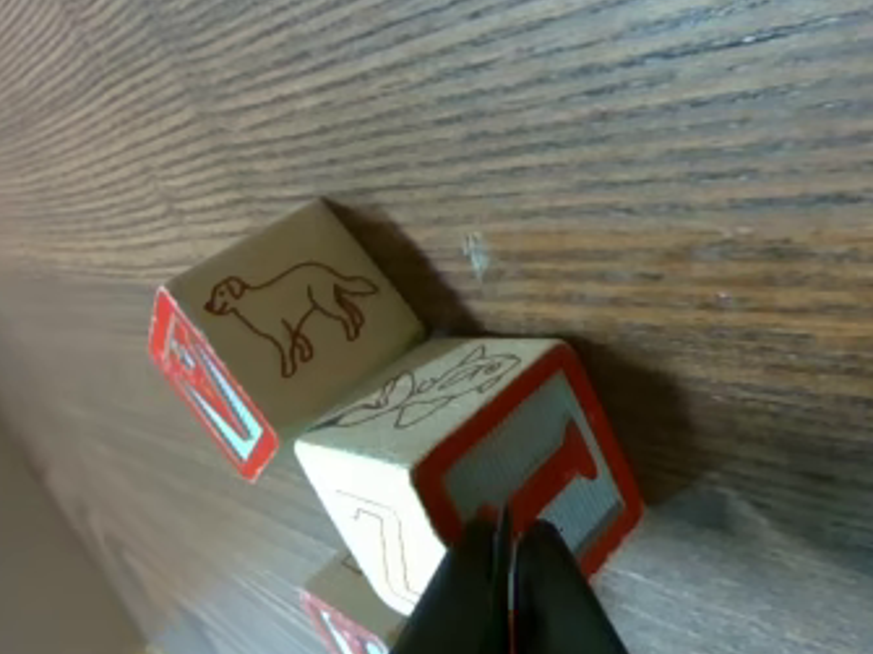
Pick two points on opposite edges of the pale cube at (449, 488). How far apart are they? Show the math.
Physical span ≈ 3.9 cm
Edge pixels: (345, 540), (604, 411)
Span in the image = √((604 − 345)² + (540 − 411)²) = 289 px
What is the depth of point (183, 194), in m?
0.180
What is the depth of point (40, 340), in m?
0.389
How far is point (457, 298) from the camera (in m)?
0.125
